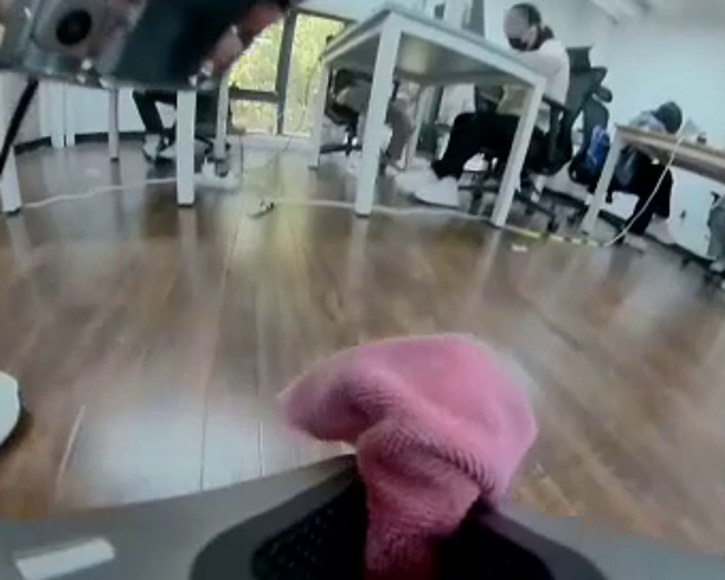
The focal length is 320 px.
What's the distance to the spot at pixel column 474, row 75 from the camera position? Report lengths in metres.
=> 1.32 meters
Of the two, the spot at pixel column 672, row 404 and the spot at pixel column 199, row 186, which is closest to the camera?
=> The spot at pixel column 672, row 404
Need the closer of the spot at pixel column 561, row 184 and the spot at pixel column 487, row 237 to the camera.
=> The spot at pixel column 487, row 237
What's the z-distance of the spot at pixel column 182, row 369 from the camera? Report lengths in metres.
=> 0.43 meters
Is it more than 0.8 meters from the camera to the spot at pixel column 220, row 344? Write 1 for yes and 0 for no.
=> 0
